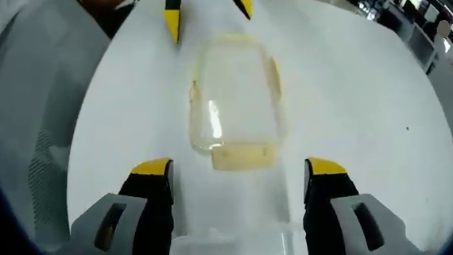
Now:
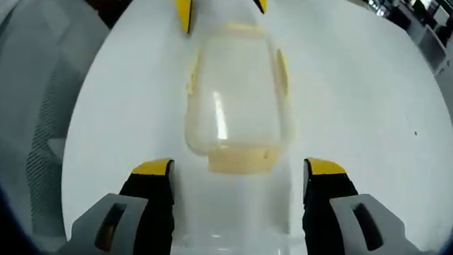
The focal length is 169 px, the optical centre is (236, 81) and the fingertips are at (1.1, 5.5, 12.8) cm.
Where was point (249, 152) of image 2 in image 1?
[250, 150]
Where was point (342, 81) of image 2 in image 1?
[333, 83]
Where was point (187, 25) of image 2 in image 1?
[177, 35]
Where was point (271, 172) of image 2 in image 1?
[270, 167]
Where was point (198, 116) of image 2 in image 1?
[201, 120]
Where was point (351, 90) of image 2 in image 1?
[342, 91]
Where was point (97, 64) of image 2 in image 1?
[99, 75]
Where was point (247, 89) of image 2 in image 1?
[243, 94]
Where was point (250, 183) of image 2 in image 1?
[251, 179]
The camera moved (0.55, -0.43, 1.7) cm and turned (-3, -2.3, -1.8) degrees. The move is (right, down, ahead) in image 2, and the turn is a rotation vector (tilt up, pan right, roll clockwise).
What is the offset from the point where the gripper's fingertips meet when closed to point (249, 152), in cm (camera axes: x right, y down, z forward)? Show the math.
Same point in image 1: (250, 150)
Lens distortion: small
Without the rotation = (250, 150) rotated by (3, 2.3, 1.8) degrees = (255, 141)
Shift in y = 141 - 152 = -11 px
Pixels from centre = 141 - 81 = 60 px
Depth = (focal length · move down - pixels from centre · move ahead) / shift = (169 · (-0.43) - 60 · 1.7) / (-11) = (-72.67 - 102) / (-11) = -174.67 / (-11) = 15.9 cm
Right of the camera ≈ 1.3 cm
Down from the camera ≈ 7.2 cm
From the fingertips = (right, down, depth) - fingertips = (1.3, 7.2, 15.9) - (1.1, 5.5, 12.8) = (0.2, 1.7, 3.1) cm
Between the fingers? no
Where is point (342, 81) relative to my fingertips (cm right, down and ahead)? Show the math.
Same point in image 1: (333, 83)
Lens distortion: too large to triangulate
Depth ≈ 22.7 cm
Right of the camera ≈ 16.6 cm
Down from the camera ≈ 0.0 cm
From the fingertips = (right, down, depth) - fingertips = (16.6, 0.0, 22.7) - (1.1, 5.5, 12.8) = (15.5, -5.5, 9.9) cm
Between the fingers? no
